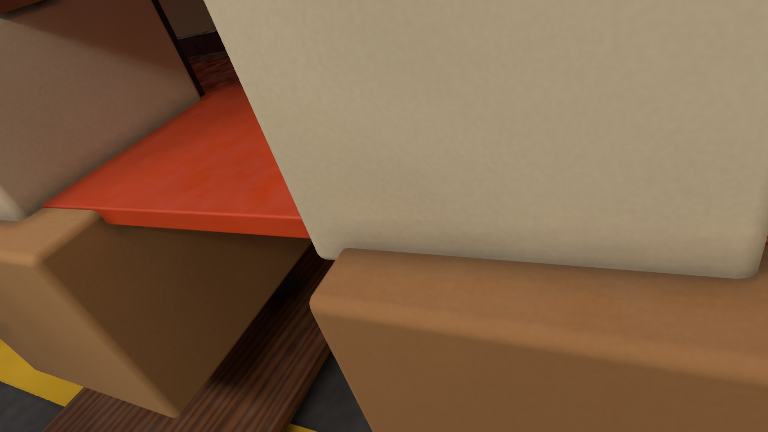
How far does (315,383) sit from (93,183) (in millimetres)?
753

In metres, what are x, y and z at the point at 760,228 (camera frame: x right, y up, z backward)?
(0.251, -0.008, -0.306)

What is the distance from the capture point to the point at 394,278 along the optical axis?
427 millimetres

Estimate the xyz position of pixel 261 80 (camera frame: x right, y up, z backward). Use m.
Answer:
(-0.104, 0.115, -0.389)

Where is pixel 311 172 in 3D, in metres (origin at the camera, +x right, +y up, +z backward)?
(-0.069, 0.041, -0.435)

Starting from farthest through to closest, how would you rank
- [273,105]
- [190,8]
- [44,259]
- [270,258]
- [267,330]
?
[190,8]
[267,330]
[270,258]
[44,259]
[273,105]

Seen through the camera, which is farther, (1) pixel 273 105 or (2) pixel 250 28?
(1) pixel 273 105

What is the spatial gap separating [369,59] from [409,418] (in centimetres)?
37.3

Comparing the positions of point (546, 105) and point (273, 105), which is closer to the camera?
point (546, 105)

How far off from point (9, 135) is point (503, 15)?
0.846 metres

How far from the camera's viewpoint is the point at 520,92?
309 mm

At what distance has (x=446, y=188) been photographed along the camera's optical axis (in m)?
0.384

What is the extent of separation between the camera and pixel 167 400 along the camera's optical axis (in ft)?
2.848

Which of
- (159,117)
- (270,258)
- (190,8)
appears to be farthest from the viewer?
(190,8)

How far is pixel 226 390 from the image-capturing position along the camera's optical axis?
3.985 feet

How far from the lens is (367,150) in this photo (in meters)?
0.392

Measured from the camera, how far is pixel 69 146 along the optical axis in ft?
2.775

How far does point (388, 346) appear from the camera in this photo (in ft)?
1.385

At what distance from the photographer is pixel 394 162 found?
15.30 inches

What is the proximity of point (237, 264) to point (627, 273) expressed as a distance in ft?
2.737

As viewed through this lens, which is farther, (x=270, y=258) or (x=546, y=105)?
(x=270, y=258)

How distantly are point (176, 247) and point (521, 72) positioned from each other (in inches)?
30.14

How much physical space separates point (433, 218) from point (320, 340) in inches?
37.46
